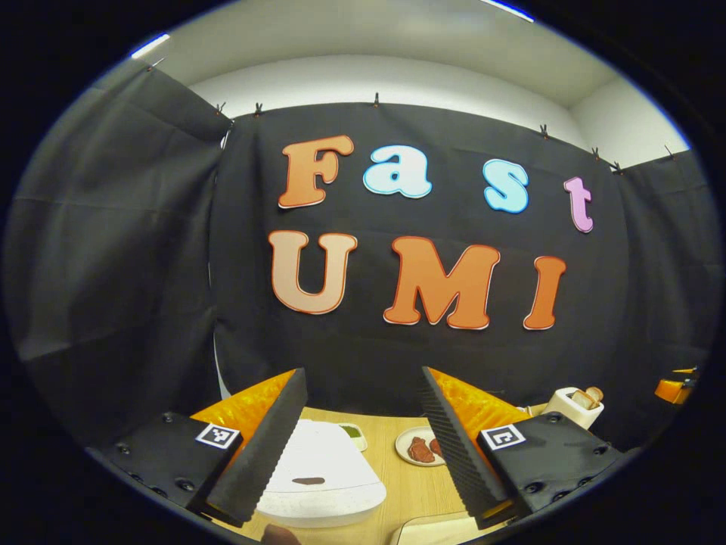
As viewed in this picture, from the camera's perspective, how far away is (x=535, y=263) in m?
0.586

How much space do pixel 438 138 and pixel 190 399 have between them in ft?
4.266

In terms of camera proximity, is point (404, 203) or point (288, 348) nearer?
point (404, 203)

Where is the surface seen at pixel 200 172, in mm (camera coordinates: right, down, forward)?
(-583, -406, 651)

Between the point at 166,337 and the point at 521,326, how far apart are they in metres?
1.095

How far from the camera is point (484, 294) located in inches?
24.13

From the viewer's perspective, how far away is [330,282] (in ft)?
2.206

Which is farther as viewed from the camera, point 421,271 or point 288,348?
point 288,348

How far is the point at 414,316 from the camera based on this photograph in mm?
642

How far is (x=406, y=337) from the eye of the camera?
25.56 inches

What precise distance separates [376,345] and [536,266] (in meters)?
0.545

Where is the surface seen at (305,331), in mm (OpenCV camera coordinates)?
(-177, 203, 704)

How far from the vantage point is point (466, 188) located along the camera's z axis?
613 mm

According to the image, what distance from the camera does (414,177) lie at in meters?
0.631

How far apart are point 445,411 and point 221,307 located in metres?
0.853

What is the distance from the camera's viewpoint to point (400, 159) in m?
0.633

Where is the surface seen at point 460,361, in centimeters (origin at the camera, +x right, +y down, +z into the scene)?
(28.8, 29.8, 63.0)

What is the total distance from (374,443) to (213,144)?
124.1cm

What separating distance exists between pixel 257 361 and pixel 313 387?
0.242 metres

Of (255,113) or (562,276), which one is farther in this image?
(255,113)

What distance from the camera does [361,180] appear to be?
650 millimetres
